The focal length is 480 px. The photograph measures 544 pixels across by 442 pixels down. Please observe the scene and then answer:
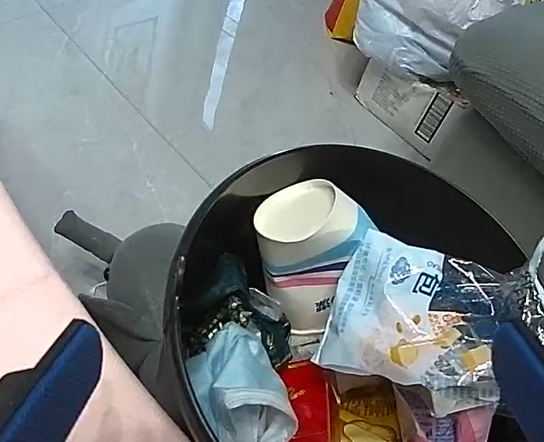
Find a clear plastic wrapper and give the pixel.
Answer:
[407, 304]

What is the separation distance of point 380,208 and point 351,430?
14.4 cm

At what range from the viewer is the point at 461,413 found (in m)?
0.24

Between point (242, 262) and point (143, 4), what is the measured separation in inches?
40.98

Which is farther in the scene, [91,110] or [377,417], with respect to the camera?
[91,110]

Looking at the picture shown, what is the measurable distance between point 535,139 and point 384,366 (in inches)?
18.71

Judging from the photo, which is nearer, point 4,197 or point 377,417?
point 4,197

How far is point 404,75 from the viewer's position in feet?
2.98

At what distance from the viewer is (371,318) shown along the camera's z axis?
23.4cm

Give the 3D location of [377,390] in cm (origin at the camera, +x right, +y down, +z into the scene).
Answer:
(6.5, 10.7, 28.4)

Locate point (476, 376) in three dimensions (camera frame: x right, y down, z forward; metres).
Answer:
(0.104, 0.082, 0.222)

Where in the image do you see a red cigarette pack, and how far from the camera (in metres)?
(298, 436), 0.243 metres

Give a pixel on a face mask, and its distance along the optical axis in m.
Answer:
(236, 390), 0.220 m

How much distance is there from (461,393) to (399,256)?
0.08m

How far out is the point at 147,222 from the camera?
2.349 ft

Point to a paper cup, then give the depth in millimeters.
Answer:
[306,234], 251 millimeters

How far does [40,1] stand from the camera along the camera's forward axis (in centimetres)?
99.8

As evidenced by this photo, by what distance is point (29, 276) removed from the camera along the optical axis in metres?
0.19

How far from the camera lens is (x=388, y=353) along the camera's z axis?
0.710 ft

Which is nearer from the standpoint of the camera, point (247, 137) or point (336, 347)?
point (336, 347)

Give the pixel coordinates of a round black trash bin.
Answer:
(179,312)

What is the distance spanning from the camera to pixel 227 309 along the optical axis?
10.43 inches
